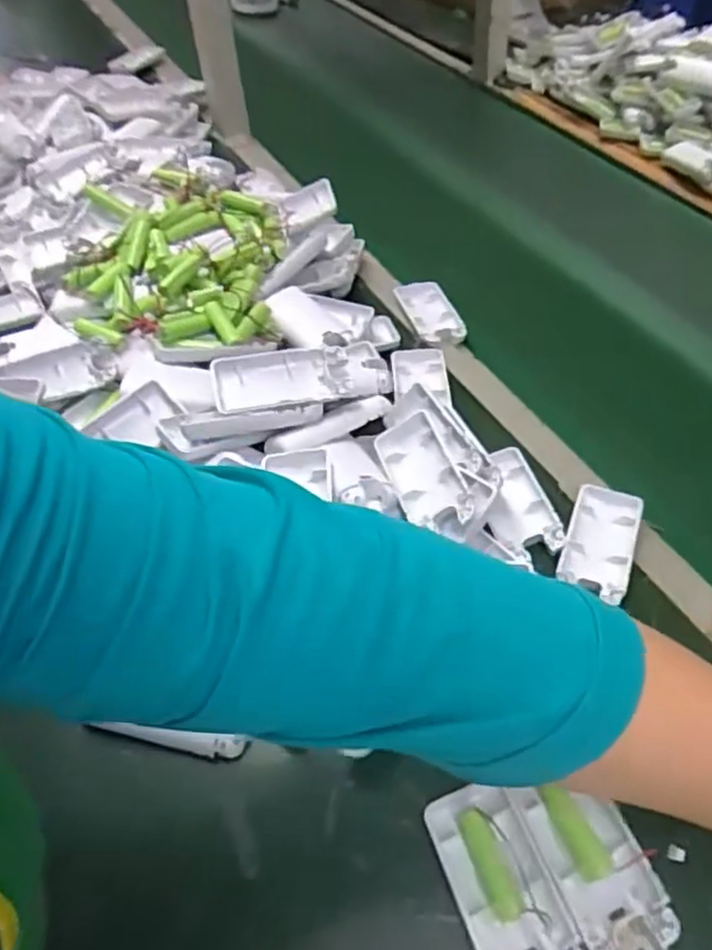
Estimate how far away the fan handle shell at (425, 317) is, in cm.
66.0
